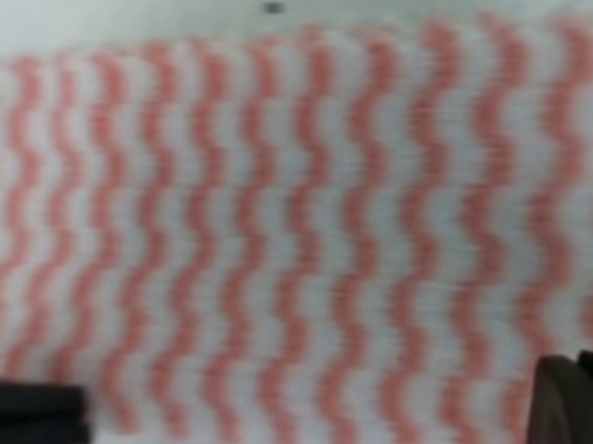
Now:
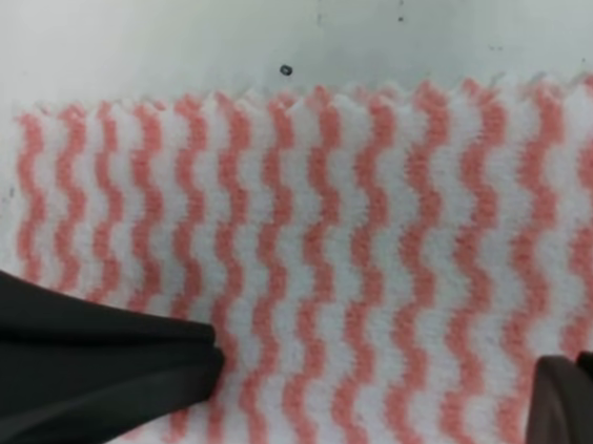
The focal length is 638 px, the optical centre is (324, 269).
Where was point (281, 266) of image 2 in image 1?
[259, 233]
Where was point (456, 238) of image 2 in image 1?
[464, 199]
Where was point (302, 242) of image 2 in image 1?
[284, 207]
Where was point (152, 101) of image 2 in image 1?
[117, 46]
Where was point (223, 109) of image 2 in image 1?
[196, 53]
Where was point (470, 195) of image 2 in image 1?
[482, 148]
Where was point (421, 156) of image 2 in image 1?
[425, 103]
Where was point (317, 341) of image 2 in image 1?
[298, 320]
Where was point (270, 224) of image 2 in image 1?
[248, 186]
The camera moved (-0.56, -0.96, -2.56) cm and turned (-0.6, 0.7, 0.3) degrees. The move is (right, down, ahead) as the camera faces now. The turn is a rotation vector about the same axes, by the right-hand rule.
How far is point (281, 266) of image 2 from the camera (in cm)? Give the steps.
Match in image 1: (259, 233)
Lens distortion: small
Without the rotation = (259, 233) rotated by (0.6, -0.7, -0.3) degrees = (251, 227)
Parallax in y = 227 − 266 = -39 px
Pixels from centre = 227 − 269 = -42 px
Depth = (focal length × move down − pixels from centre × move ahead) / parallax = (638 × (-0.96) − (-42) × (-2.56)) / (-39) = (-612.48 − 107.52) / (-39) = -720 / (-39) = 18.5 cm
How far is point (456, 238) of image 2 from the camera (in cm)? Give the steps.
Match in image 1: (464, 199)
Lens distortion: small
Without the rotation = (464, 199) rotated by (0.6, -0.7, -0.3) degrees = (456, 192)
Parallax in y = 192 − 238 = -46 px
Pixels from centre = 192 − 269 = -77 px
Depth = (focal length × move down − pixels from centre × move ahead) / parallax = (638 × (-0.96) − (-77) × (-2.56)) / (-46) = (-612.48 − 197.12) / (-46) = -809.6 / (-46) = 17.6 cm
